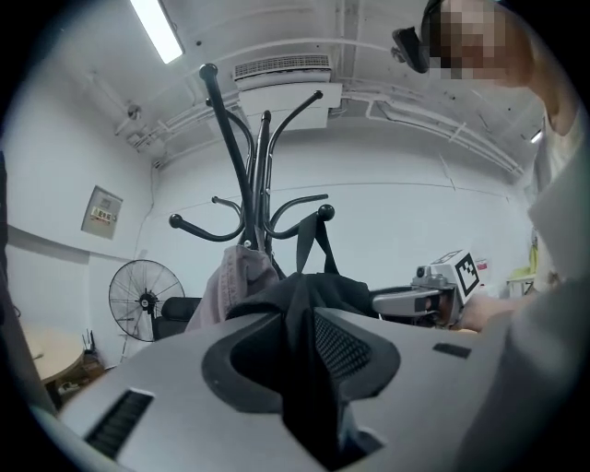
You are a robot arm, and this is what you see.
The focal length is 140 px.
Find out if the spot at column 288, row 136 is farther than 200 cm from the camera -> no
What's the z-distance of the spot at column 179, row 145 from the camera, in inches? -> 58.1
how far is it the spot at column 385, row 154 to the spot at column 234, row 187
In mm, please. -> 1800
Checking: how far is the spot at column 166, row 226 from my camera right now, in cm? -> 139.1
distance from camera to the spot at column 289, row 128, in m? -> 1.337
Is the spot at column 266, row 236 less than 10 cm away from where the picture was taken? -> no
